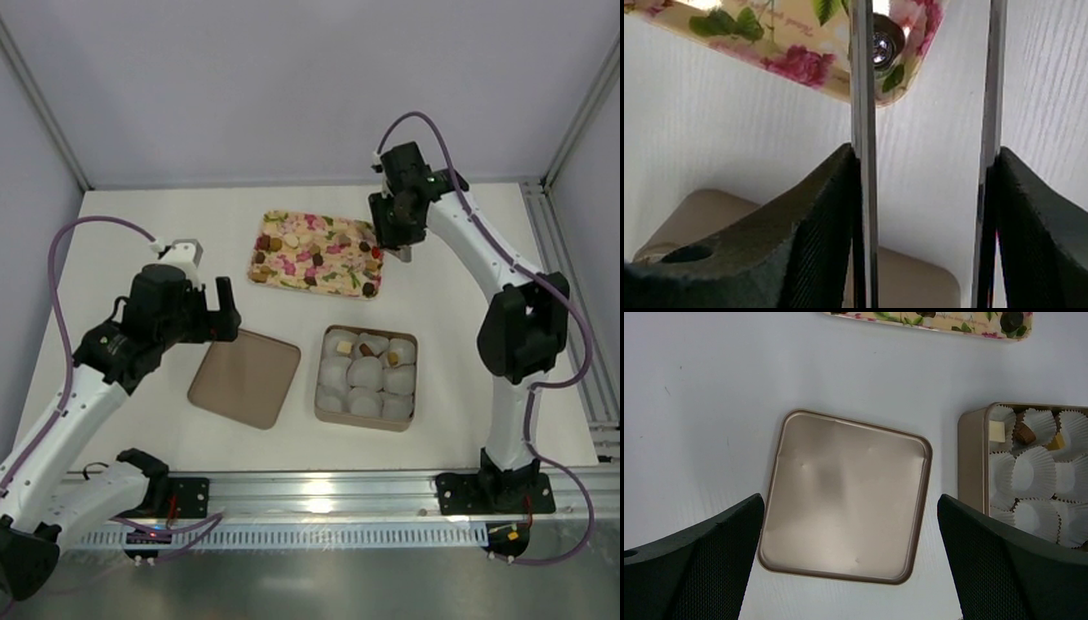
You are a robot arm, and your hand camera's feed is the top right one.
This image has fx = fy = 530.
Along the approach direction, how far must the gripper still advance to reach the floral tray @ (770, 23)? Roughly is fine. About 12 centimetres.
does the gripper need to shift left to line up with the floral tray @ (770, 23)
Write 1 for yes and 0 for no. 1
